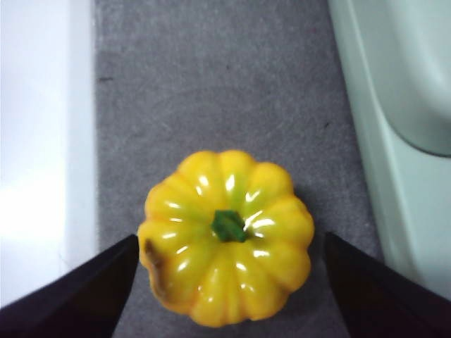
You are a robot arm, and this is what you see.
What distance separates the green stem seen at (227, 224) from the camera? About 0.124 m
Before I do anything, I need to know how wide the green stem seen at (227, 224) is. About 0.013 m
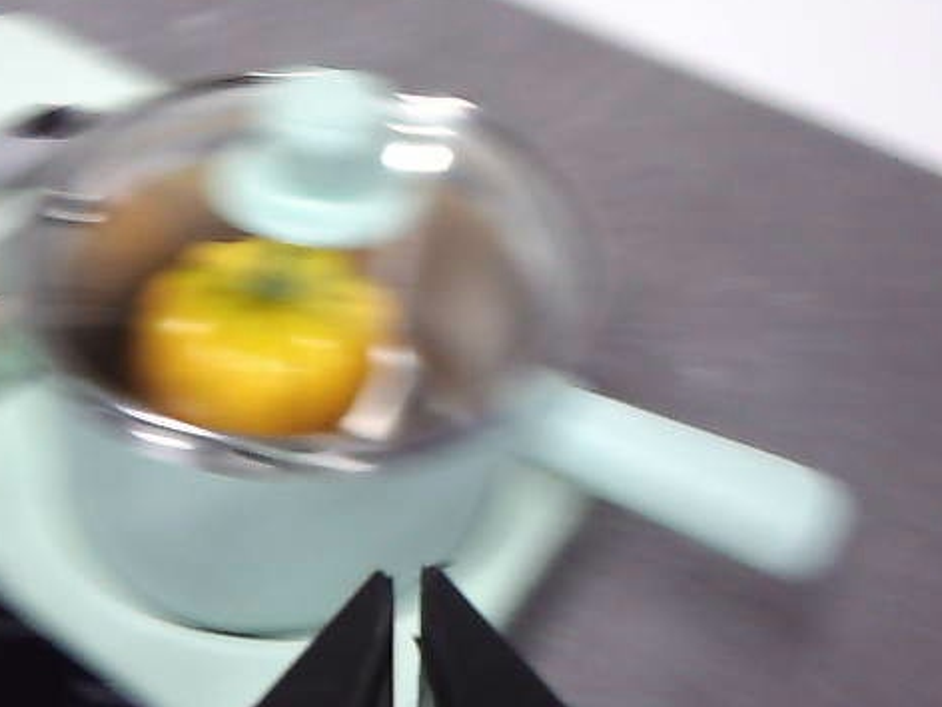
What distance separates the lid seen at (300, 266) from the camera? About 0.290 m
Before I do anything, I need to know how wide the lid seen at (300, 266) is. About 0.099 m
